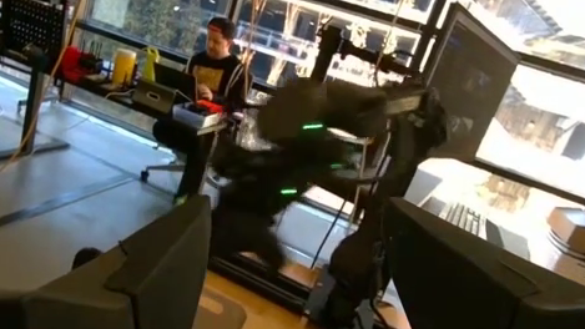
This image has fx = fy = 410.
point (x=583, y=9) z distance from camera (m)	3.16
measured distance point (x=583, y=9) to point (x=171, y=226) (m)	3.98
distance point (x=170, y=314) to point (x=301, y=312) (m)	0.75
closer: point (x=171, y=226) or point (x=534, y=151)	point (x=171, y=226)
